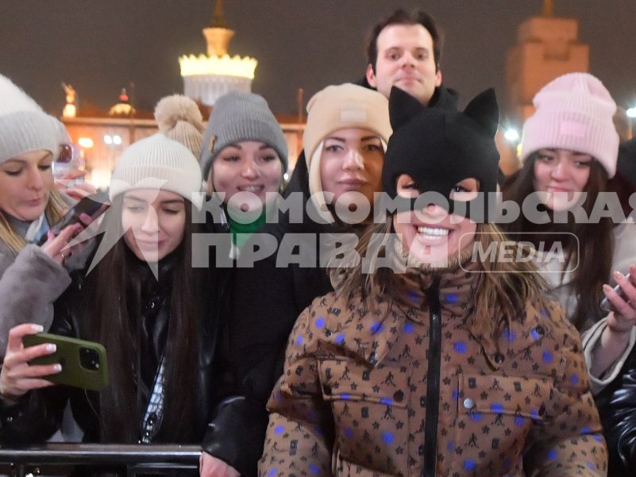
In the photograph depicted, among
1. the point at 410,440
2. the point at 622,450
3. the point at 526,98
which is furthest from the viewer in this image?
the point at 526,98

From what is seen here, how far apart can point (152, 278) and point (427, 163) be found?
1.06 meters

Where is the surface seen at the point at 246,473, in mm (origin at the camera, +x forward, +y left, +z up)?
(2302, 201, -673)

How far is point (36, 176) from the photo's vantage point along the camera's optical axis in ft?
9.96

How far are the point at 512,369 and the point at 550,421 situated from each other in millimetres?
186

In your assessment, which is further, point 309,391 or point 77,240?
point 77,240

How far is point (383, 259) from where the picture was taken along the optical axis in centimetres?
210

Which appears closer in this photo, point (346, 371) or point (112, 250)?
point (346, 371)

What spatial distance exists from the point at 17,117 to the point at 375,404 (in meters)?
1.86

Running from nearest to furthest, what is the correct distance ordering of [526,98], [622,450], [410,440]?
1. [410,440]
2. [622,450]
3. [526,98]

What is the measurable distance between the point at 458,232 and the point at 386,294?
9.7 inches

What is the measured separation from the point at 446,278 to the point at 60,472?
1336 mm

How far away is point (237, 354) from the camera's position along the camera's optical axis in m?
2.56

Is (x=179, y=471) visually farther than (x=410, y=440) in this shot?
Yes

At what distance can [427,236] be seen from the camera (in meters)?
2.02

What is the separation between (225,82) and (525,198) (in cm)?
6772

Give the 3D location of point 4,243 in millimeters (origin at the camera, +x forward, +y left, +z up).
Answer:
(2838, 1090, -16)

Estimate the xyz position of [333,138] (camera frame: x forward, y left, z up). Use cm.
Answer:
(306, -6, 39)

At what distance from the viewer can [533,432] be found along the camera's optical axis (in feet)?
6.89

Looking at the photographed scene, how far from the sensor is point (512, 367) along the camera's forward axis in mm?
2036

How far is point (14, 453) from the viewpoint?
2360 millimetres

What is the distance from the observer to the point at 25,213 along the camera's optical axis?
119 inches

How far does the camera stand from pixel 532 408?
2.01m
